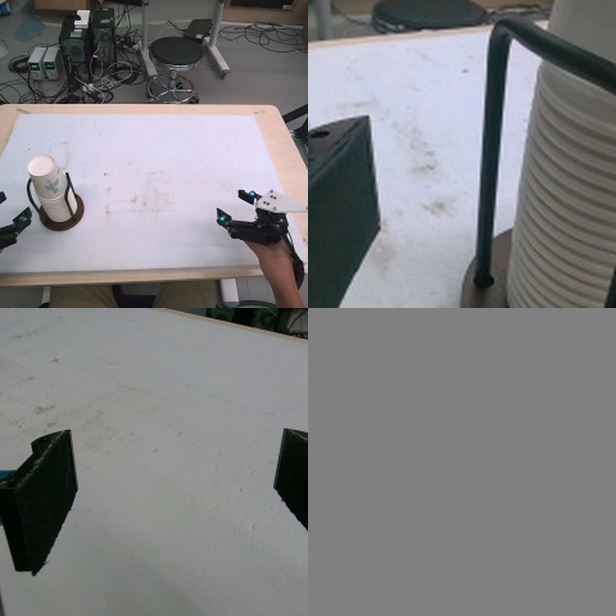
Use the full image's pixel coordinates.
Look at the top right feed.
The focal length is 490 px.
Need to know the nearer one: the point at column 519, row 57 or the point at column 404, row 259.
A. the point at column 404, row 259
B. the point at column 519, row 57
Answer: A
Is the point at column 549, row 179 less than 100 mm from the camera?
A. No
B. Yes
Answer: A
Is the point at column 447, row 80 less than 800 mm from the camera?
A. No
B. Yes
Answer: B
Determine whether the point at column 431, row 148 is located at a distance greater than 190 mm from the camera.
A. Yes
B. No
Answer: A
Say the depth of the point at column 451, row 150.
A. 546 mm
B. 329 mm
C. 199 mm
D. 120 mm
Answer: B
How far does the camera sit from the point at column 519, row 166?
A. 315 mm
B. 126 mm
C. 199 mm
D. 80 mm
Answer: A
